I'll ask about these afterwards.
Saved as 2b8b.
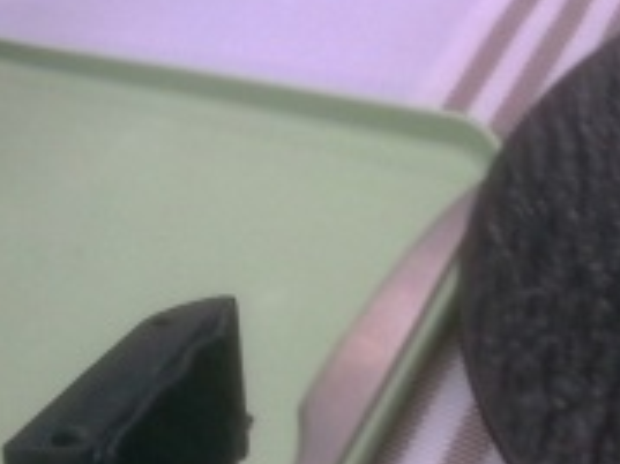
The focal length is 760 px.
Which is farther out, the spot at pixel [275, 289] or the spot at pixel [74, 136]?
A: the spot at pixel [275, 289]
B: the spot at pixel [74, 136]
B: the spot at pixel [74, 136]
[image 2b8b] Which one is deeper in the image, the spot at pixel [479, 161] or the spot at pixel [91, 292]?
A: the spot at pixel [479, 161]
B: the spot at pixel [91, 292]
B: the spot at pixel [91, 292]
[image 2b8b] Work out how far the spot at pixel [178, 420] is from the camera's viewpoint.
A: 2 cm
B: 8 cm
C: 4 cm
B: 8 cm
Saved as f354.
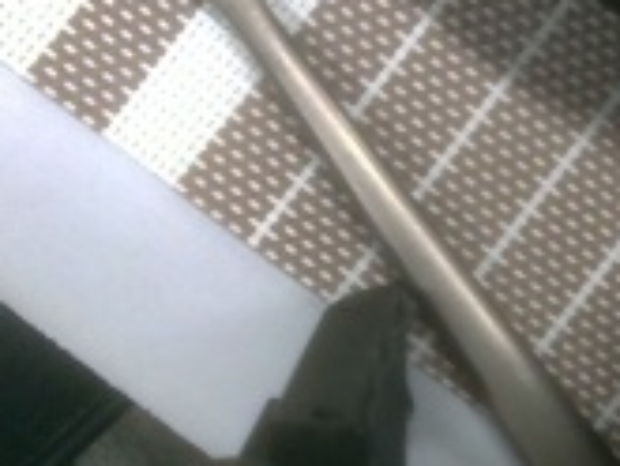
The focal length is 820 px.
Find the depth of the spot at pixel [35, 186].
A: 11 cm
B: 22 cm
A: 11 cm
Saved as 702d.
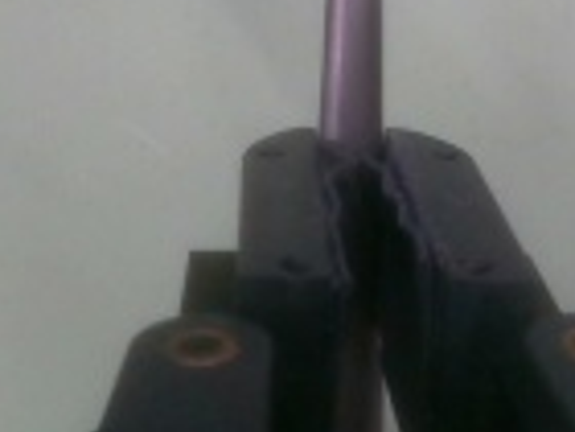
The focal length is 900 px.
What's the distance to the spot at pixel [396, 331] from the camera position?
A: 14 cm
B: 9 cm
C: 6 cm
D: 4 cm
B: 9 cm
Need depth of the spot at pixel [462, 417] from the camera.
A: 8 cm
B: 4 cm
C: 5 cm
A: 8 cm
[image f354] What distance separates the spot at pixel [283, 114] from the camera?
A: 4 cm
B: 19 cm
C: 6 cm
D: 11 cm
D: 11 cm
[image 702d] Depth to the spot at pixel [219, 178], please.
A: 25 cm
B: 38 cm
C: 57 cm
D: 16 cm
D: 16 cm
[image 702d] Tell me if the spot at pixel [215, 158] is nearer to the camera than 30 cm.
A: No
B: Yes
B: Yes
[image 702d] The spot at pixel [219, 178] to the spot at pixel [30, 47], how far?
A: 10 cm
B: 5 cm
B: 5 cm
